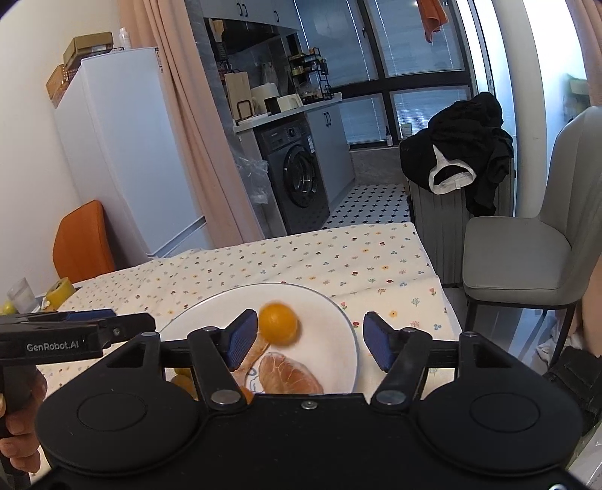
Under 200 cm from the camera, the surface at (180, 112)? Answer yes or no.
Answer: Yes
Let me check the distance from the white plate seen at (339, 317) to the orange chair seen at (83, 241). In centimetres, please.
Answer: About 125.9 cm
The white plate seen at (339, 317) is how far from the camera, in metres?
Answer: About 0.219 m
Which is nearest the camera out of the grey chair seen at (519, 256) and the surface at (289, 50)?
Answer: The grey chair seen at (519, 256)
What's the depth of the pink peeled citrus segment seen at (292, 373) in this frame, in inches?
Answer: About 7.5 in
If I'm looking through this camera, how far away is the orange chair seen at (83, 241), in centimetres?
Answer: About 94.7 cm
